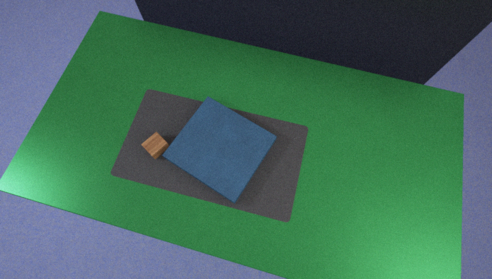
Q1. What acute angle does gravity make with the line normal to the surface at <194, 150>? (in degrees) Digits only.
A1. 0

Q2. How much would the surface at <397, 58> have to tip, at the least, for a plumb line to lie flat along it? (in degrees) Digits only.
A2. 0

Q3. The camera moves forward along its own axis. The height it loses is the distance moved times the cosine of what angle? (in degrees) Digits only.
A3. 21

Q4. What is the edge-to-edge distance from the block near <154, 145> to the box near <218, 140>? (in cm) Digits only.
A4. 0.7

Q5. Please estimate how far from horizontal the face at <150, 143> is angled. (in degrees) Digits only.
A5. 0

